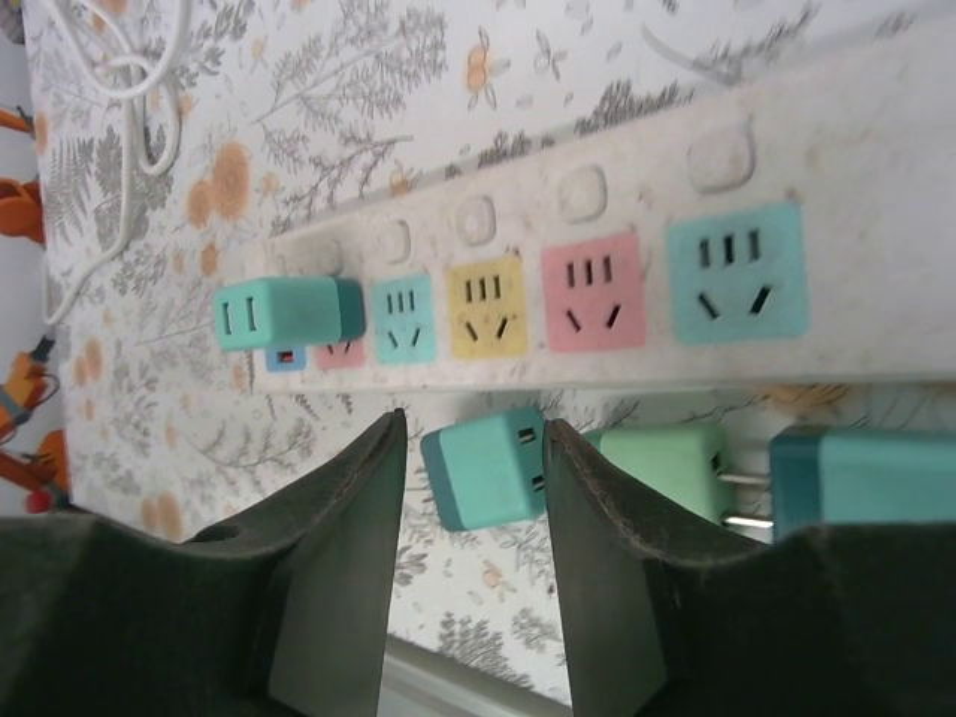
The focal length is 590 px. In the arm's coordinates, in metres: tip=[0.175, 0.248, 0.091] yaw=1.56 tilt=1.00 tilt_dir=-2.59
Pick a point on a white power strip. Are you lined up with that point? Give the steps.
White power strip: at (822, 284)
Where the gripper would land, going straight down: (619, 397)
Error right in the image ≈ 0.068 m
Error up in the image ≈ 0.037 m
Image right, in the arm's axes = (cos(yaw), sin(yaw)) = (cos(1.56), sin(1.56)) = (0.011, 1.000)
Image up, in the arm's axes = (-sin(yaw), cos(yaw)) = (-1.000, 0.011)
Move = error right × image right + error up × image up = 0.068 × (0.011, 1.000) + 0.037 × (-1.000, 0.011) = (-0.036, 0.068) m
New position = tip + move = (0.175, 0.248) + (-0.036, 0.068) = (0.139, 0.316) m
Distance to move = √((-0.036)² + 0.068²) = 0.077 m
Lined up (within 0.02 m)? 0.077 ≥ 0.02, so no
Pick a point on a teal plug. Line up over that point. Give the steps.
Teal plug: at (277, 312)
Where the gripper would land, going straight down: (619, 397)
Error right in the image ≈ -0.099 m
Error up in the image ≈ 0.029 m
Image right, in the arm's axes = (cos(yaw), sin(yaw)) = (cos(1.56), sin(1.56)) = (0.011, 1.000)
Image up, in the arm's axes = (-sin(yaw), cos(yaw)) = (-1.000, 0.011)
Move = error right × image right + error up × image up = -0.099 × (0.011, 1.000) + 0.029 × (-1.000, 0.011) = (-0.030, -0.099) m
New position = tip + move = (0.175, 0.248) + (-0.030, -0.099) = (0.145, 0.149) m
Distance to move = √((-0.030)² + (-0.099)²) = 0.103 m
Lined up before moving (within 0.02 m)? 0.103 ≥ 0.02, so no
